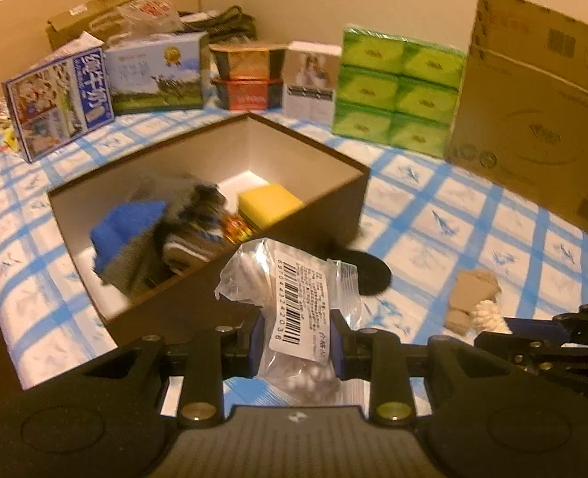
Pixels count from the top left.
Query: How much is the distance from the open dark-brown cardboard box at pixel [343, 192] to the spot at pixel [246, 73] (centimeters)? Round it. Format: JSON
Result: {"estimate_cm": 56}
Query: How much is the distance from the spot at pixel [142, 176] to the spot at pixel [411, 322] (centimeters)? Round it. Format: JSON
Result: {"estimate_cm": 41}
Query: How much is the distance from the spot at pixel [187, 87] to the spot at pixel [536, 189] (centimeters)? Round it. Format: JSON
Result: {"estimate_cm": 87}
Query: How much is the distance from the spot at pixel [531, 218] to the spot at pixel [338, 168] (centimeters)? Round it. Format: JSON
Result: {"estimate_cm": 42}
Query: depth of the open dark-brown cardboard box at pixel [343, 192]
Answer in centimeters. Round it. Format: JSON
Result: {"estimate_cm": 37}
